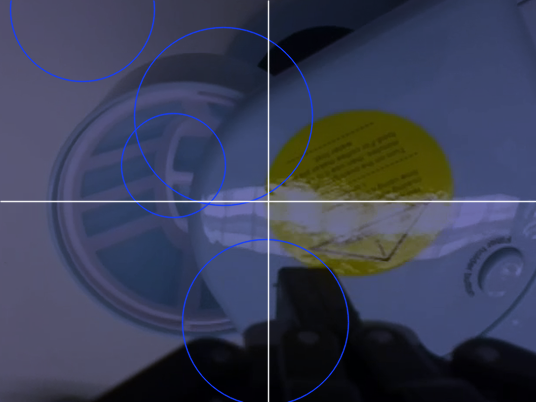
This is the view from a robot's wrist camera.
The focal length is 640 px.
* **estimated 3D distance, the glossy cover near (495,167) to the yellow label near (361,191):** 0.044 m.
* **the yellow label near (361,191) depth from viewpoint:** 0.223 m.
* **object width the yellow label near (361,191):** 0.064 m.
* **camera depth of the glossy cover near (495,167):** 0.214 m.
